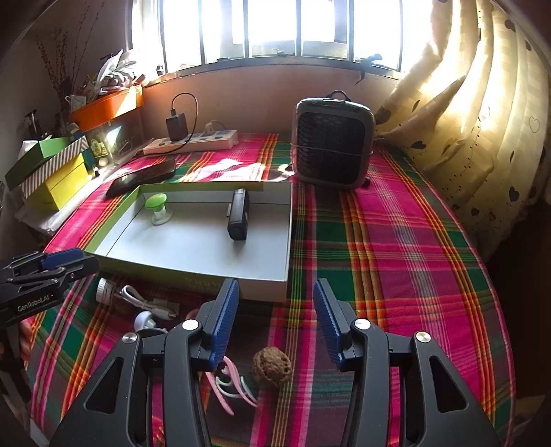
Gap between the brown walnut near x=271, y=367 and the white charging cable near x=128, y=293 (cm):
7.7
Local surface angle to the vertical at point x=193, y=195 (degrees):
4
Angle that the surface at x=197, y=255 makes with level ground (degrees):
2
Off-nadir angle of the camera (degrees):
49
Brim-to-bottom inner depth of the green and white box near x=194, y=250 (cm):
3.4
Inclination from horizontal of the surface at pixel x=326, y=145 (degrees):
81
